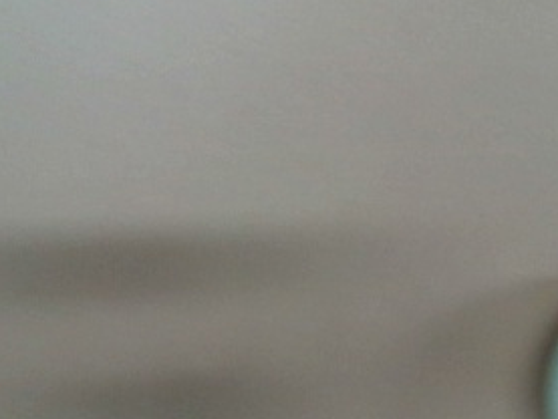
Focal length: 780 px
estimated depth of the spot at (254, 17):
37 centimetres
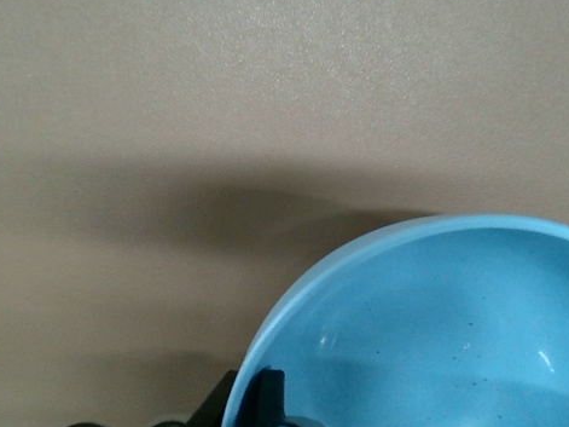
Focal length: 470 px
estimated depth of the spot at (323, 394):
17 centimetres
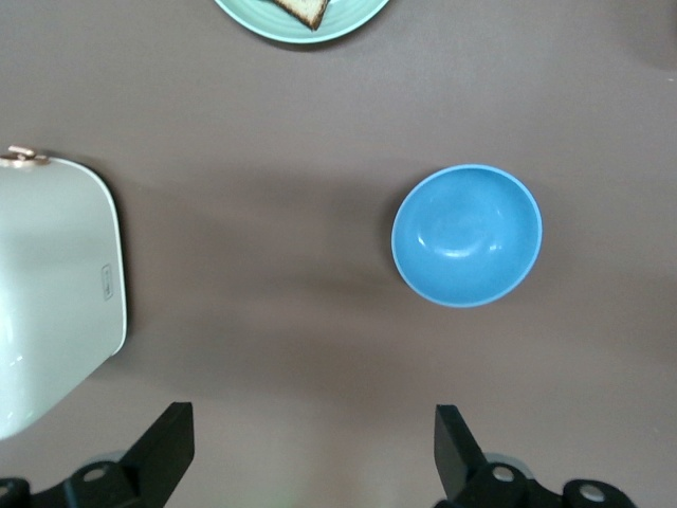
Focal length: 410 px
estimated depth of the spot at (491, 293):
40 centimetres
